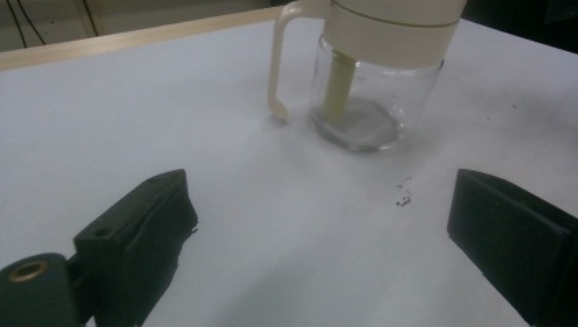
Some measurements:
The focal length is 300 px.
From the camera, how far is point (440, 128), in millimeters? Approximately 255 mm
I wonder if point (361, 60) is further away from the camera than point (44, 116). No
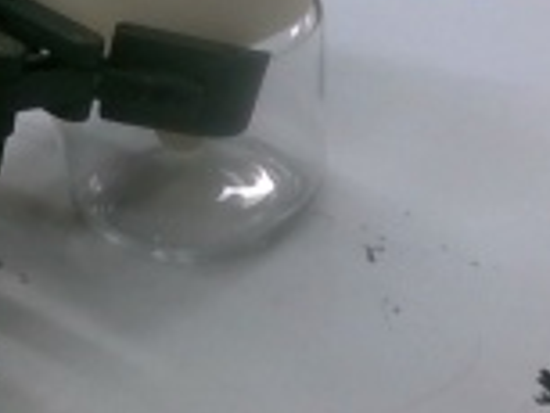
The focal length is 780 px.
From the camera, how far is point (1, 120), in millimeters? Approximately 161 mm
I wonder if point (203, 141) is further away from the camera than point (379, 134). No
